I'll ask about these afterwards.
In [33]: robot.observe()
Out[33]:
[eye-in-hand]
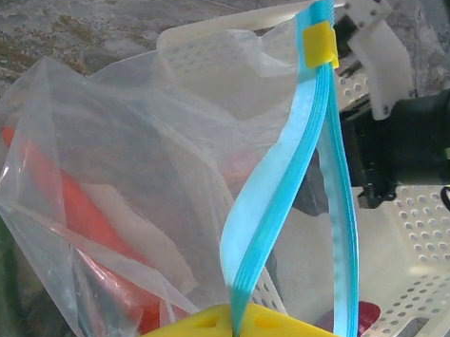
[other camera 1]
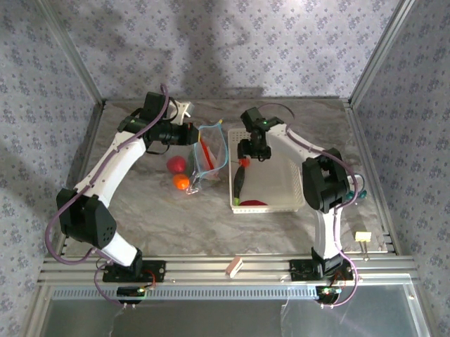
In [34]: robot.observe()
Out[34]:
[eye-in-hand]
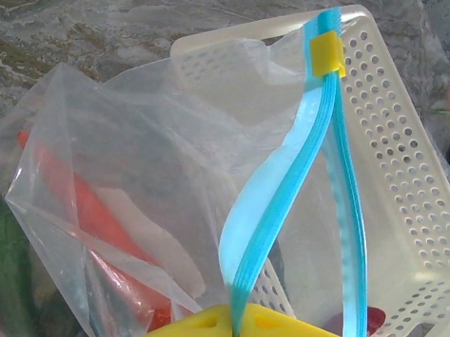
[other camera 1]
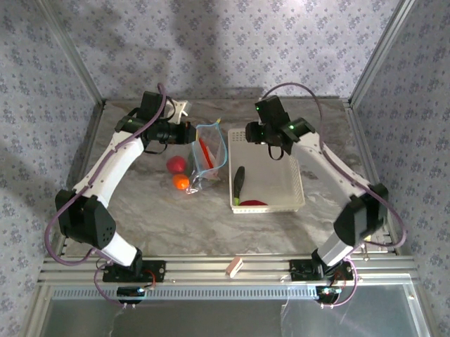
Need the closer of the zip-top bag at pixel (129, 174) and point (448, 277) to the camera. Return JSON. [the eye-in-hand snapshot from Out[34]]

{"result": "zip-top bag at pixel (129, 174)"}

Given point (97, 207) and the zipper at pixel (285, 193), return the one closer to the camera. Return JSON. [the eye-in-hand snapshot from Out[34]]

{"result": "zipper at pixel (285, 193)"}

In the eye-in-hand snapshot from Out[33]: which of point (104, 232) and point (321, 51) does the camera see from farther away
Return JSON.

{"result": "point (104, 232)"}

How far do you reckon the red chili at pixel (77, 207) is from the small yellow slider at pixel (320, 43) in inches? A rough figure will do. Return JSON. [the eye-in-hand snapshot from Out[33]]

{"result_in": 9}

